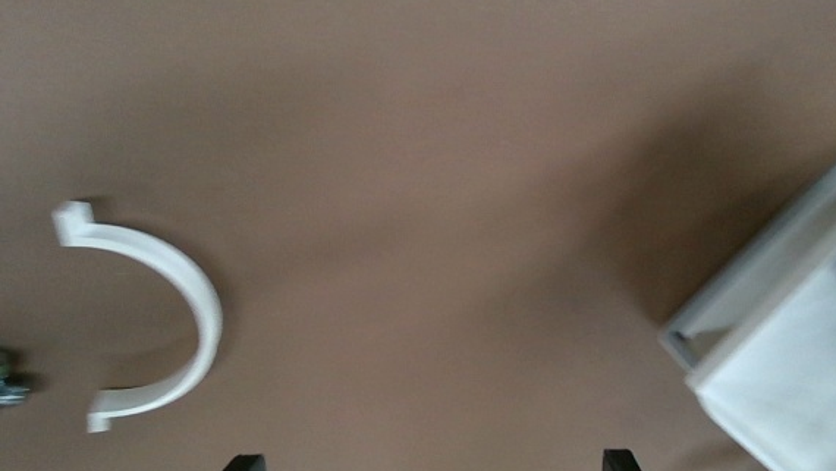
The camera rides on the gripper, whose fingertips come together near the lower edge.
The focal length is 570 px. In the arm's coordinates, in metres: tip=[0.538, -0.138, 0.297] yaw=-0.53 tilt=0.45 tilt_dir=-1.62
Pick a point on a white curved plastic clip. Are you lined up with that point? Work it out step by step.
White curved plastic clip: pixel (77, 228)
Where the gripper would land: (369, 152)
Offset right in the picture ≈ -0.208 m
Offset up in the picture ≈ -0.031 m
Picture right, in the arm's axes = (cos(yaw), sin(yaw)) = (cos(-0.53), sin(-0.53)) = (0.863, -0.506)
Picture up, in the arm's axes = (-sin(yaw), cos(yaw)) = (0.506, 0.863)
Move = offset right × picture right + offset up × picture up = -0.208 × (0.863, -0.506) + (-0.031) × (0.506, 0.863) = (-0.195, 0.078) m
Target = tip + move = (0.538, -0.138) + (-0.195, 0.078) = (0.343, -0.060) m
Distance to move = √((-0.195)² + 0.078²) = 0.210 m
Lined up (within 0.02 m)? 0.210 ≥ 0.02, so no
